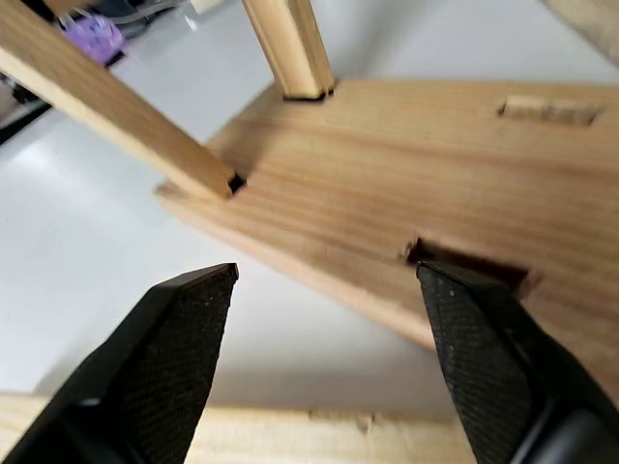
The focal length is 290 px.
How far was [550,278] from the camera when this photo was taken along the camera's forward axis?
0.094 meters

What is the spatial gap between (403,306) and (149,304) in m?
0.078

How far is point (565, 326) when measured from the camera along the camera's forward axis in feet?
0.284

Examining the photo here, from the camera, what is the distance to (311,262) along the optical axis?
0.414 ft

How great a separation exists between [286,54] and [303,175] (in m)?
0.083

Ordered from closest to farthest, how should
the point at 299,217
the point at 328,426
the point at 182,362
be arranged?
the point at 182,362, the point at 328,426, the point at 299,217

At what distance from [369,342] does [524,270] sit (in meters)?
0.062

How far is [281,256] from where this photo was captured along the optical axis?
0.136m

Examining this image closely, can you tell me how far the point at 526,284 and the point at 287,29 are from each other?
17.6 centimetres

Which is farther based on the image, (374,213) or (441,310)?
(374,213)

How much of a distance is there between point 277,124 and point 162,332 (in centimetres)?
16.9

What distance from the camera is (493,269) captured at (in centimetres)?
10.5

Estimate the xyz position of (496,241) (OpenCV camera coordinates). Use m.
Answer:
(0.064, -0.003, 0.106)

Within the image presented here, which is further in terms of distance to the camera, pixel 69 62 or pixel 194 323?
pixel 69 62

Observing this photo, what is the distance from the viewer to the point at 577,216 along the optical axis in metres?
0.102

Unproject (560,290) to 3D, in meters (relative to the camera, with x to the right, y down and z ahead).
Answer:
(0.076, 0.013, 0.092)

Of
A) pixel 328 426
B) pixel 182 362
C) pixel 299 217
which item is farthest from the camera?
pixel 299 217

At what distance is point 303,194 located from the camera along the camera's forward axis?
15.1cm

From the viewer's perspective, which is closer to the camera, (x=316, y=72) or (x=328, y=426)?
(x=328, y=426)

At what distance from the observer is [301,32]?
0.546 feet

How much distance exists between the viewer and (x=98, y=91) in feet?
0.384

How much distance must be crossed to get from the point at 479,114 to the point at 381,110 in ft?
0.168

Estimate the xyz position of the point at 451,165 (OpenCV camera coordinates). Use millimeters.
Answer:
(60, -38, 132)
